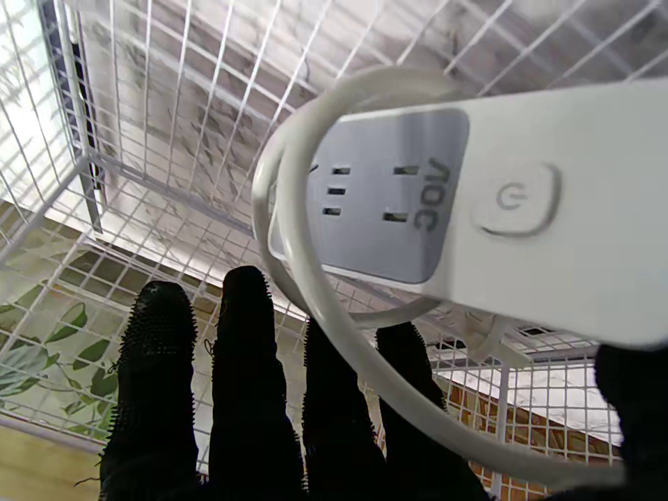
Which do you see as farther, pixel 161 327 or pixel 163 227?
pixel 163 227

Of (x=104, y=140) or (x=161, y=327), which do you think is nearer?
(x=161, y=327)

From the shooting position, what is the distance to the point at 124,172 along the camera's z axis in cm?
24.3

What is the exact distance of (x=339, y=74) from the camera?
0.511 feet

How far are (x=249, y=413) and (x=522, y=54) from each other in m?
0.138

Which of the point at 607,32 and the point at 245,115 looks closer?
the point at 607,32

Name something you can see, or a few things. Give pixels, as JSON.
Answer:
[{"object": "mesh drawer", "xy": [116, 104]}, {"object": "power strip", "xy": [533, 209]}]

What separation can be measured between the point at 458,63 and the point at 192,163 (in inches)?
6.84

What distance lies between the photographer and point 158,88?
0.195m

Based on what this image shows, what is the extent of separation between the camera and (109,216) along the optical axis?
36.5cm

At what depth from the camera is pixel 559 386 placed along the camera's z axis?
1.281 feet

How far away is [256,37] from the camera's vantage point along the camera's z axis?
153mm

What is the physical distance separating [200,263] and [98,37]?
0.258 m

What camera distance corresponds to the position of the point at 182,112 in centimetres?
20.4

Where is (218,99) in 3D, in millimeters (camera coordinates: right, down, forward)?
(-57, -74, 188)

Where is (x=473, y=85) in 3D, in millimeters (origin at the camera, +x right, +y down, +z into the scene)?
(52, -61, 140)

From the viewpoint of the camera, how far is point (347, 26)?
138mm

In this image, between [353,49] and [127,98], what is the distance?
13.5 centimetres
